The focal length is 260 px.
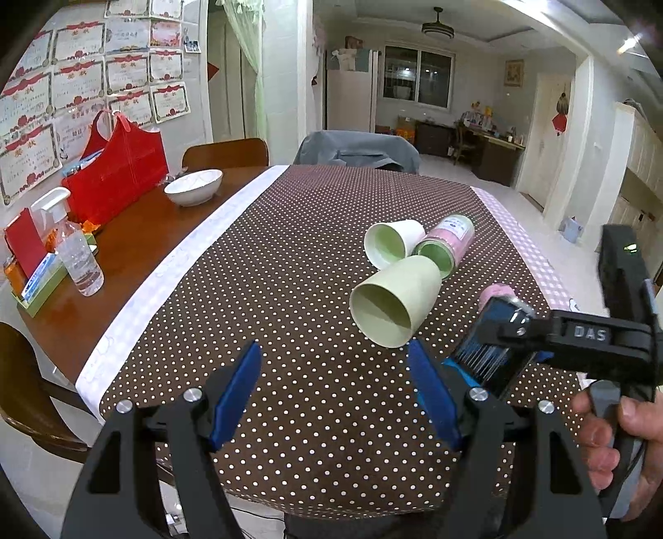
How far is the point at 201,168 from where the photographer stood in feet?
3.06

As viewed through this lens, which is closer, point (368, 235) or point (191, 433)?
point (191, 433)

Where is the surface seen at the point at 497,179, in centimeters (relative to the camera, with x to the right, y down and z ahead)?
(256.9, -153.7, 319.5)

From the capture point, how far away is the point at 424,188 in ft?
2.16

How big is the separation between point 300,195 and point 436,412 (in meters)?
0.58

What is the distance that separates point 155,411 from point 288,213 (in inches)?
19.20

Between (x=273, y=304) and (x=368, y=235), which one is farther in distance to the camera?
(x=368, y=235)

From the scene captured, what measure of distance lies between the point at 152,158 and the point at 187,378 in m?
0.87

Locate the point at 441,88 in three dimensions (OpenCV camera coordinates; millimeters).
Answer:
(2062, -3603, 3557)

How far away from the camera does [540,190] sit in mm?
2725

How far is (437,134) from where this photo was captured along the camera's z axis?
12.598ft

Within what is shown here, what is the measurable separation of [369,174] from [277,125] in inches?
72.77

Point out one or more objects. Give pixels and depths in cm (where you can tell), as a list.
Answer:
- dotted tablecloth (269, 299): 32.7 cm
- pale green cup (394, 307)

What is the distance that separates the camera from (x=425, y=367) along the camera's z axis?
95 mm

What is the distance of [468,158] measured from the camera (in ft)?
12.03

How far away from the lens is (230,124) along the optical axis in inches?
76.15

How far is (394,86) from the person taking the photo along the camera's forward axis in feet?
12.23

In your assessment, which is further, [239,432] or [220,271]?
[220,271]
